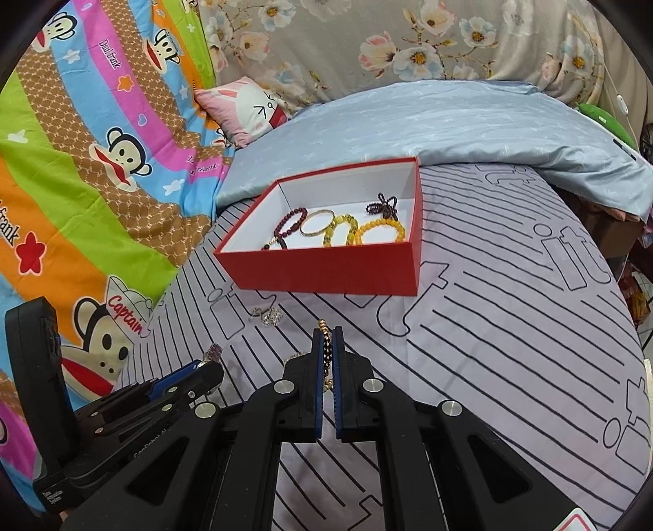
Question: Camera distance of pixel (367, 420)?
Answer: About 68 mm.

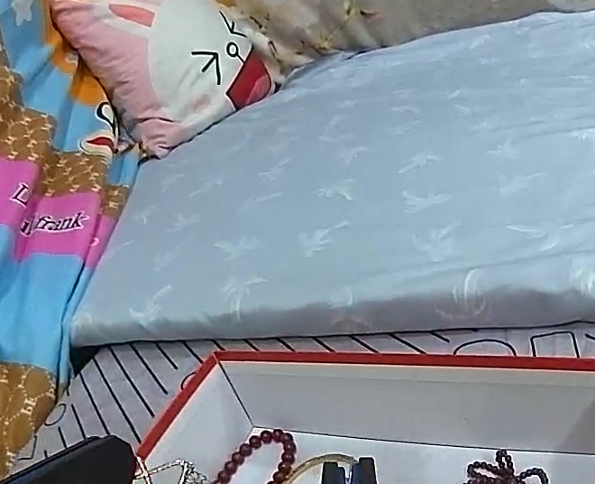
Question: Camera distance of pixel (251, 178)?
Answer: About 657 mm.

